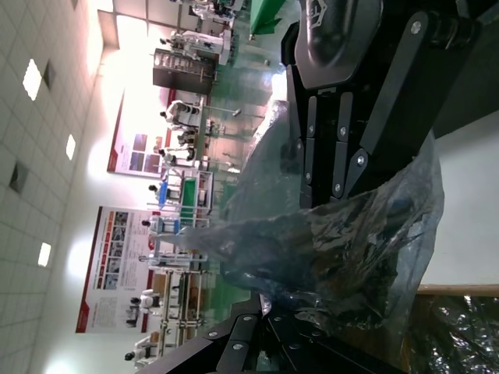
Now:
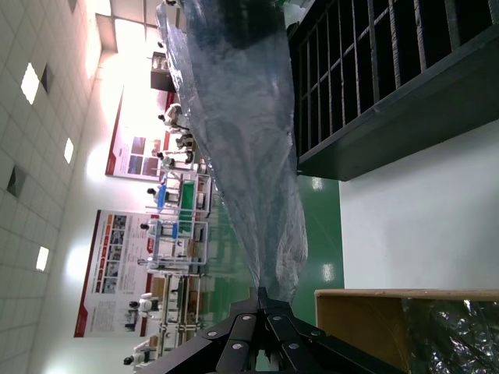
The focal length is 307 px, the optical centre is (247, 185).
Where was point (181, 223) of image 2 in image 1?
[182, 220]
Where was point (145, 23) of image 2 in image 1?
[147, 20]
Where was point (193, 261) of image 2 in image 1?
[194, 258]
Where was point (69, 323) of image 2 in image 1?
[70, 319]
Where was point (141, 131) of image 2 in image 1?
[143, 128]
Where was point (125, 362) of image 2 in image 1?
[127, 358]
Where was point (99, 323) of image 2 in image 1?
[100, 319]
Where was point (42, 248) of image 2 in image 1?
[44, 244]
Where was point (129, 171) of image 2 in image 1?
[131, 168]
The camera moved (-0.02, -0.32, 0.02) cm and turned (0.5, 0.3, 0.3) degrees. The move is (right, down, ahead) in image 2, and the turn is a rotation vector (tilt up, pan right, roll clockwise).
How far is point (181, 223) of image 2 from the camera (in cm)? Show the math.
Same point in image 1: (182, 220)
Lens distortion: small
Without the rotation = (182, 220) rotated by (-0.5, -0.3, -0.3) degrees = (180, 223)
Parallax in x = 180 − 181 = -1 px, too small to triangulate
Depth ≈ 590.0 cm
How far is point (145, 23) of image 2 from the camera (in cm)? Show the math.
Same point in image 1: (147, 20)
Lens distortion: small
Without the rotation = (147, 20) rotated by (-0.5, -0.3, -0.3) degrees = (145, 24)
Parallax in y = 24 − 23 = 1 px, too small to triangulate
Depth ≈ 681.2 cm
